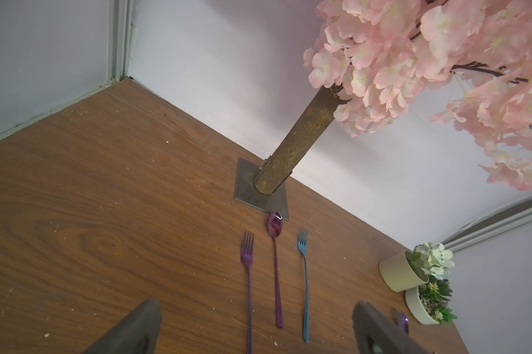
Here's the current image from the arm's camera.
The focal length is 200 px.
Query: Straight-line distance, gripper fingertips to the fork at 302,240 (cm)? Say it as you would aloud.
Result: forty-two centimetres
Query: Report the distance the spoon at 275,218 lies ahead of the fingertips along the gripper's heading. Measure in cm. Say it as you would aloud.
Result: thirty-two centimetres
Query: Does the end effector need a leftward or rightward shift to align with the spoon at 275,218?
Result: right
